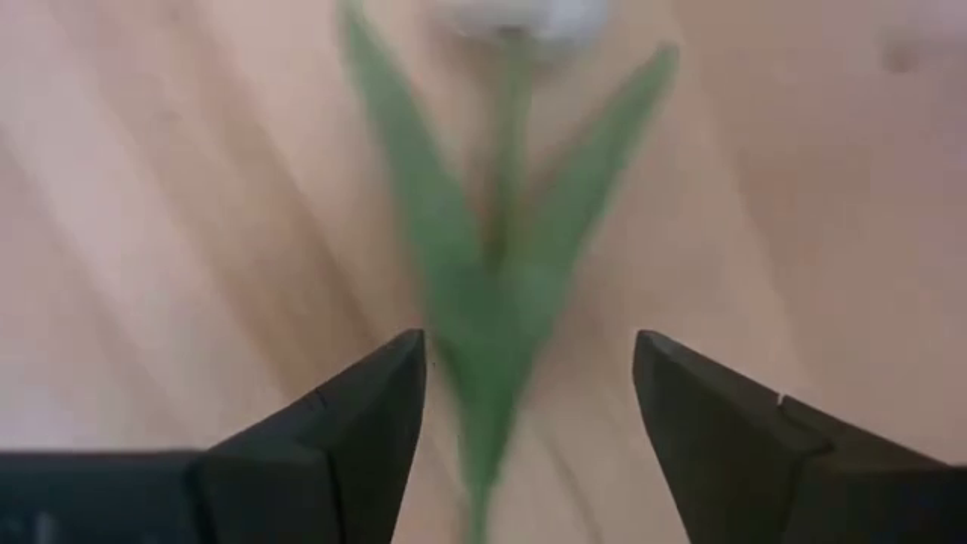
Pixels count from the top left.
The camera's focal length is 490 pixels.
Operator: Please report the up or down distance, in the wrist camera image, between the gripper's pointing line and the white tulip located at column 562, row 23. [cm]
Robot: up by 6.9
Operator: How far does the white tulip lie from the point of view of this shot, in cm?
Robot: 10.7
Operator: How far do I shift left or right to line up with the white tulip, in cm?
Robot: right by 0.7
